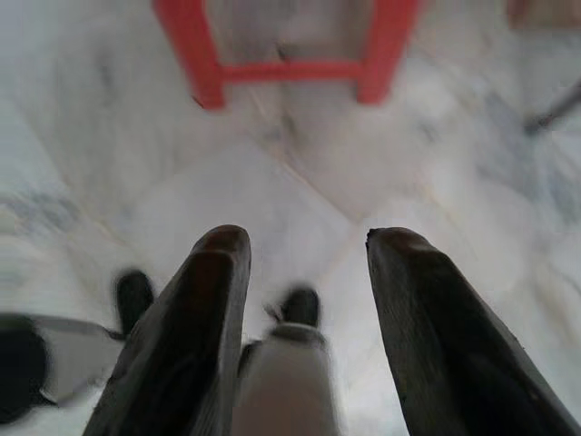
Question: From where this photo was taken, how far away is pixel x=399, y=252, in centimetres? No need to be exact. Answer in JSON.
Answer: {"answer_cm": 8}

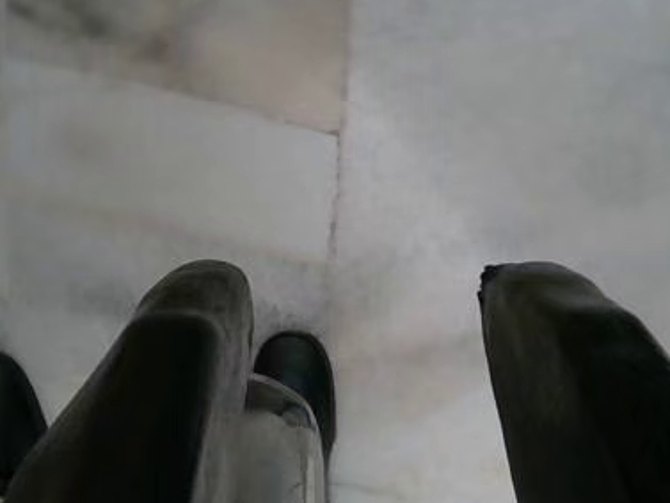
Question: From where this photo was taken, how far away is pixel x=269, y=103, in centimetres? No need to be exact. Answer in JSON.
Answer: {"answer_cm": 63}

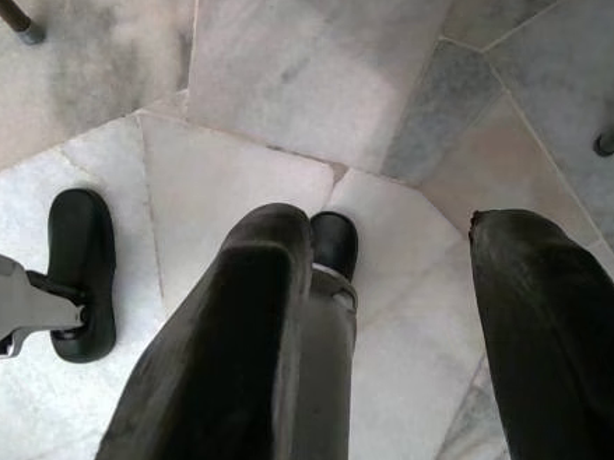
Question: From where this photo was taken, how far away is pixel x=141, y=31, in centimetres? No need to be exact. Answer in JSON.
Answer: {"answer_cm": 65}

